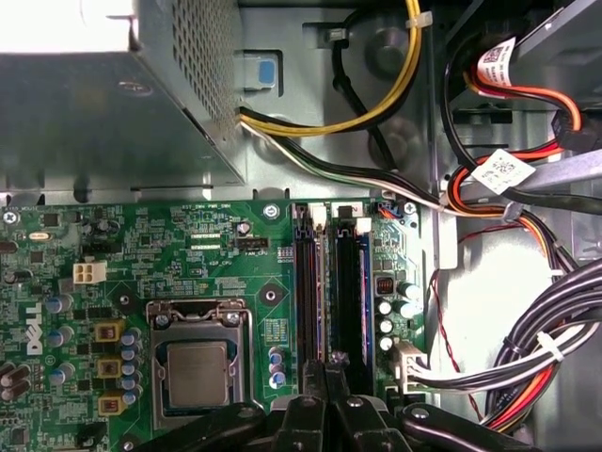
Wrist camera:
Guess how far the motherboard at (188, 255) is from the lens. Answer in centimetres.
About 19.3 cm
Depth estimate for the processor socket at (196, 368), please. Answer in centimetres.
About 18.6 cm
checking depth order, the spot at pixel (509, 34) or the spot at pixel (166, 427) nearer the camera?
The spot at pixel (509, 34)
Please report the distance between the lens and the spot at pixel (49, 209). Answer in centimetres.
About 19.0 cm
Give me the depth of the spot at pixel (333, 169). Answer in centimetres.
About 19.0 cm
What's the depth of the spot at pixel (110, 213) in this frame, in centimetres?
About 19.1 cm
Calculate the distance from the processor socket at (196, 368) to the motherboard at (188, 255). Answer in centimetres.
About 5.7 cm
